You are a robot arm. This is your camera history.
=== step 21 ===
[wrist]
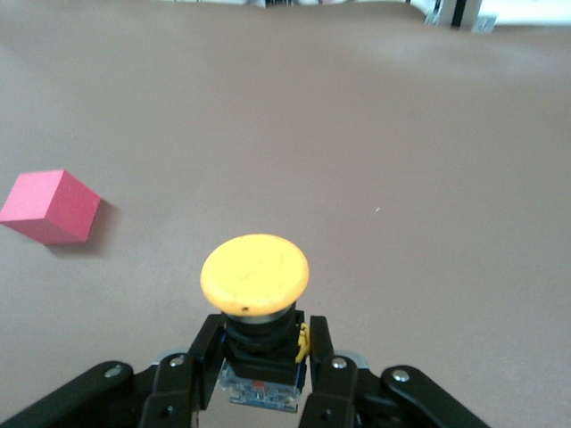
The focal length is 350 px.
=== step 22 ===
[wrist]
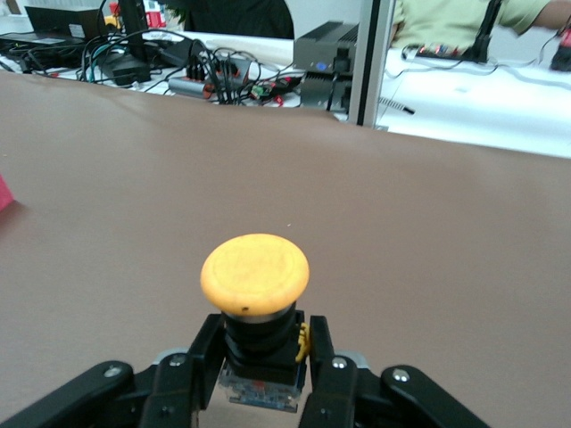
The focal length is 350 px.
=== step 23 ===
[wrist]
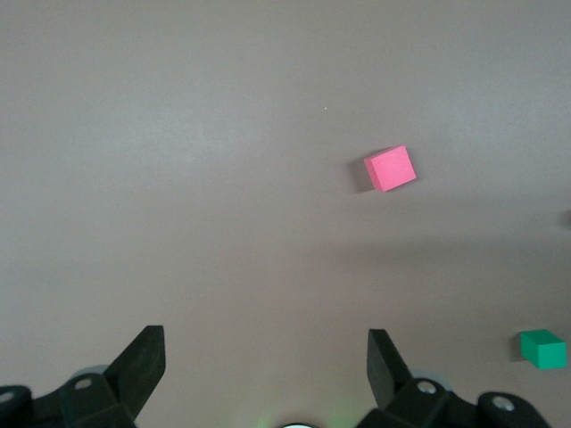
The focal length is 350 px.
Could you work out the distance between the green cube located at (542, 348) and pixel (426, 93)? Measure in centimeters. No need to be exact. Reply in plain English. approx 51 centimetres
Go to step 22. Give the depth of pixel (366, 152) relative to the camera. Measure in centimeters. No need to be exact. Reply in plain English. Depth: 49 centimetres.
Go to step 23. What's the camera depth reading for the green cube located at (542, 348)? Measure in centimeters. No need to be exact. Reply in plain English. The depth is 63 centimetres.
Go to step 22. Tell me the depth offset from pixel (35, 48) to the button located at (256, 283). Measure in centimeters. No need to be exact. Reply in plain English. That's about -77 centimetres.
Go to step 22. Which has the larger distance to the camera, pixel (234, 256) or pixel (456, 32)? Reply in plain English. The farther one is pixel (456, 32).
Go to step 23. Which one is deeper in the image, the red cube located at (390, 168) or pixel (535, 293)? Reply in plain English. I'd go with pixel (535, 293).
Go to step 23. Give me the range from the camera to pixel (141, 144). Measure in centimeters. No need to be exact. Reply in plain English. Approximately 63 centimetres.
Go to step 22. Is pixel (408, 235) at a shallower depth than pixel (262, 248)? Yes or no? No.
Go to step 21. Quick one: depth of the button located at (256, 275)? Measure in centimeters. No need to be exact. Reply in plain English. Estimated at 12 centimetres.
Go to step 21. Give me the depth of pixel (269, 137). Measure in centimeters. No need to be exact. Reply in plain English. Maybe 40 centimetres.
